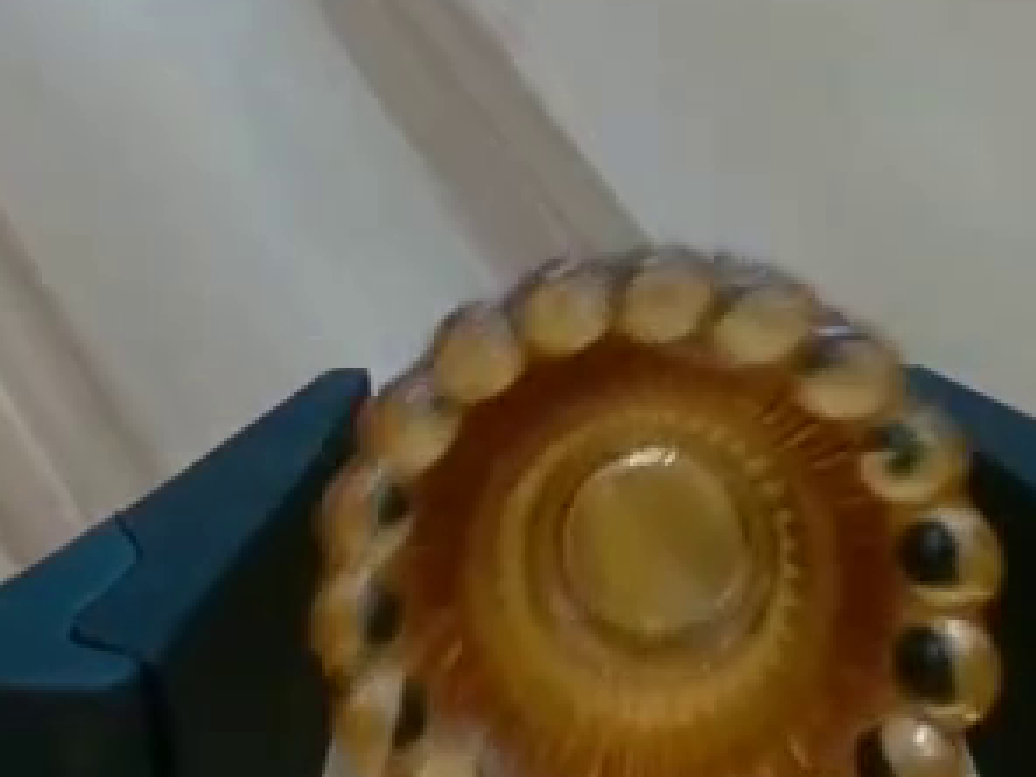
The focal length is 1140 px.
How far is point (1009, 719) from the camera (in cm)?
8.2
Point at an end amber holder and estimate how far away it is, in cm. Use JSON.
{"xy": [666, 561], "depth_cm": 8.8}
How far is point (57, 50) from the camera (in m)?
0.170
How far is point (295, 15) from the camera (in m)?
0.166
